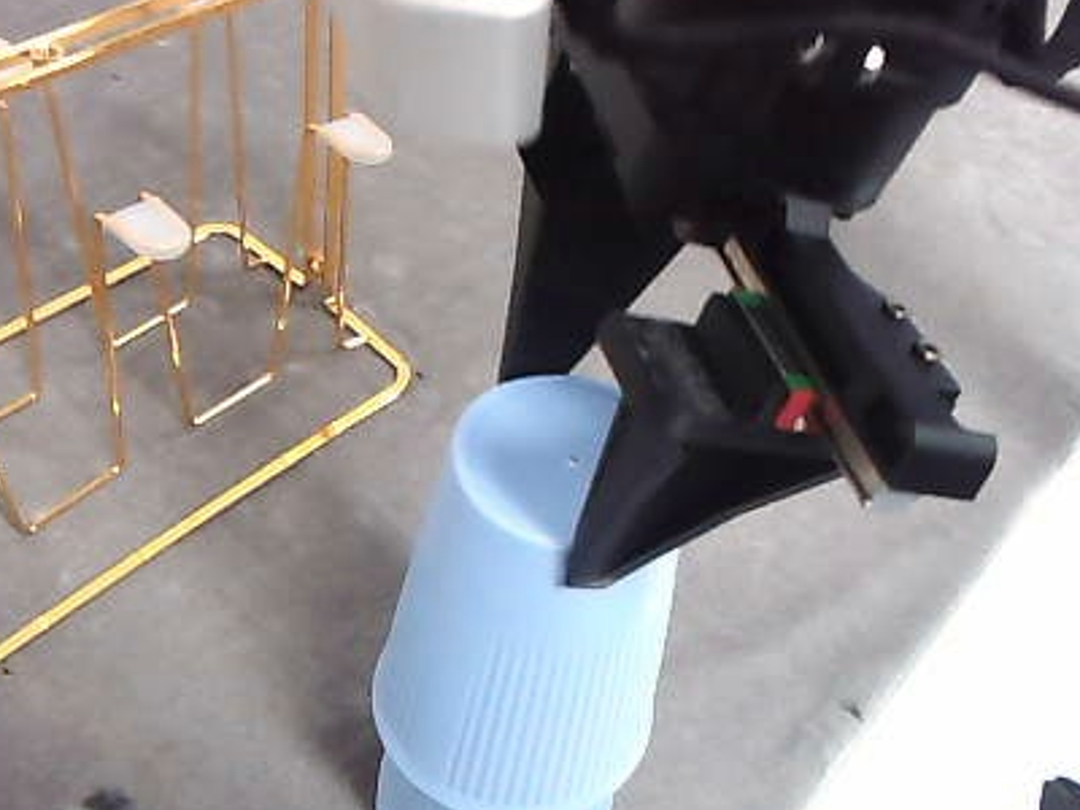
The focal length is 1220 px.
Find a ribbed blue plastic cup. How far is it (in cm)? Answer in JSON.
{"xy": [511, 687], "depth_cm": 31.7}
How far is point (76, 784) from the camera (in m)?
0.432
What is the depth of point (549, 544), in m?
0.282
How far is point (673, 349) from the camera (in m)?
0.260
